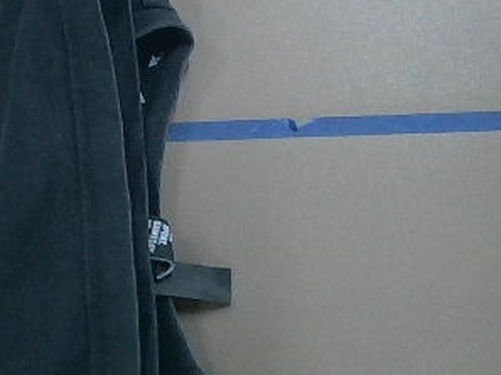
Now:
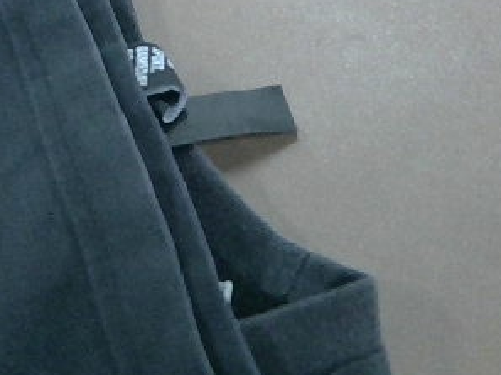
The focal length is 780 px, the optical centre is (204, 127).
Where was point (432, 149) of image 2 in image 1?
[301, 340]
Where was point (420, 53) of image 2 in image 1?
[318, 276]
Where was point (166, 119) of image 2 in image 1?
[158, 276]
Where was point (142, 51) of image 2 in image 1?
[157, 225]
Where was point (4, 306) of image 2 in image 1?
[39, 361]
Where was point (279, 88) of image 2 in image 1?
[229, 271]
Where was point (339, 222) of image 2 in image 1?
[236, 366]
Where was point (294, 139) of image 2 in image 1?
[229, 305]
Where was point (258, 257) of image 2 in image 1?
out of view
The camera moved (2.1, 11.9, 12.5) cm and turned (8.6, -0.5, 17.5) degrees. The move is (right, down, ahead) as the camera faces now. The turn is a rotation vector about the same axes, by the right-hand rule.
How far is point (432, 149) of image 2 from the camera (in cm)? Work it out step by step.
Same point in image 1: (301, 340)
Lens distortion: small
Without the rotation = (301, 340) rotated by (-8.6, 0.5, -17.5) degrees = (394, 427)
Shift in y = 427 - 149 = 278 px
Pixels from centre = 427 - 127 = 300 px
Depth = (focal length · move down - pixels from centre · move ahead) / shift = (780 · 11.9 - 300 · 12.5) / 278 = (9282 - 3750) / 278 = 5532 / 278 = 19.9 cm
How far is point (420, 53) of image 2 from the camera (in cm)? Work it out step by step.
Same point in image 1: (318, 276)
Lens distortion: small
Without the rotation = (318, 276) rotated by (-8.6, 0.5, -17.5) degrees = (389, 356)
Shift in y = 356 - 53 = 303 px
Pixels from centre = 356 - 127 = 229 px
Depth = (focal length · move down - pixels from centre · move ahead) / shift = (780 · 11.9 - 229 · 12.5) / 303 = (9282 - 2862.5) / 303 = 6419.5 / 303 = 21.2 cm
